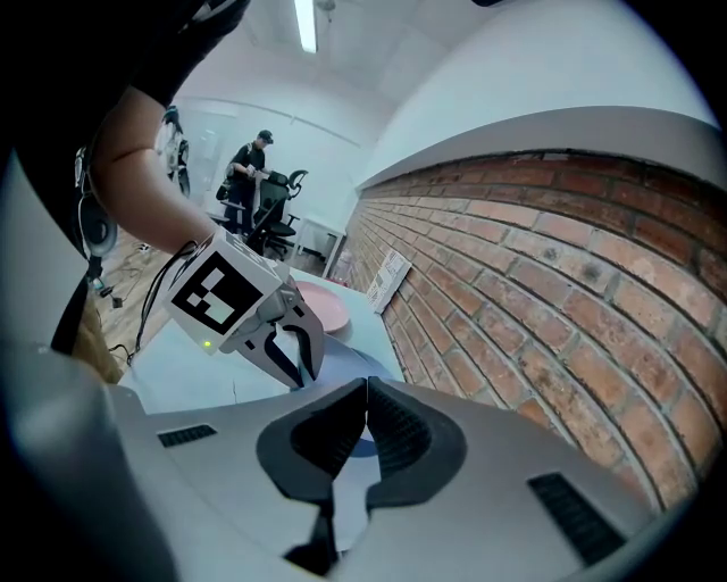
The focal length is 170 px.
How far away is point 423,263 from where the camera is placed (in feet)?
2.03

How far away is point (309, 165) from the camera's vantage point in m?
2.67

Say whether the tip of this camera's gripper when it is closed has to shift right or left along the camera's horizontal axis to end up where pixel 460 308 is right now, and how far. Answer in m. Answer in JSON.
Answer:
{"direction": "right", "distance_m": 0.252}

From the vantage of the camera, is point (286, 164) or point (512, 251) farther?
point (286, 164)

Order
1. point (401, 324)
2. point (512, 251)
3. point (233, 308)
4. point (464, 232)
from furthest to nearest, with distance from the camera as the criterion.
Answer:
point (401, 324) > point (464, 232) > point (512, 251) > point (233, 308)

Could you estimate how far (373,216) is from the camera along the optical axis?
62.01 inches

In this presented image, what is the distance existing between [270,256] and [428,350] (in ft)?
9.39

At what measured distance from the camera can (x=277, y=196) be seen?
240.7 centimetres

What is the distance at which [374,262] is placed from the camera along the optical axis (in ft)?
3.69

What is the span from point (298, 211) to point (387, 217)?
246.7 cm

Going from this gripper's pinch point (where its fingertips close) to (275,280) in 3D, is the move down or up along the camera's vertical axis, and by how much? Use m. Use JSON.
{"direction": "up", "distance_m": 0.062}

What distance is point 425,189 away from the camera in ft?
2.58

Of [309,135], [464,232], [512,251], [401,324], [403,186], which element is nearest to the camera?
[512,251]

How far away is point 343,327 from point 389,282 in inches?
11.07

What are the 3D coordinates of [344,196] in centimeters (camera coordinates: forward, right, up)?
(300.1, -38.8, 181.6)

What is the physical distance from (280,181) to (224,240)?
10.458 feet

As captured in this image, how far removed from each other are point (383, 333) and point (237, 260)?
23.64 inches

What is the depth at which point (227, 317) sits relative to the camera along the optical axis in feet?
0.38

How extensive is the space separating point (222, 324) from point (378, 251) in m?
1.06

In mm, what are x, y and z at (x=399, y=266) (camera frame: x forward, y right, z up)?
(685, 138, 102)

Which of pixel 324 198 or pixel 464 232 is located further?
pixel 324 198

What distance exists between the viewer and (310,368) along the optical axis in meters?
0.21

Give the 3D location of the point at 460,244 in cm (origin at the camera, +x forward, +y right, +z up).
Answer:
(47.3, 28.9, 14.2)

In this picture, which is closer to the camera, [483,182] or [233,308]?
[233,308]

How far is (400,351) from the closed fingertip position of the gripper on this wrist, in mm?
505

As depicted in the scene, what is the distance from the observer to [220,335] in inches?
4.55

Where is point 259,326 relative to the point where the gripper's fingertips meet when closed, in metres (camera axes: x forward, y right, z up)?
(0.051, -0.101, 0.017)
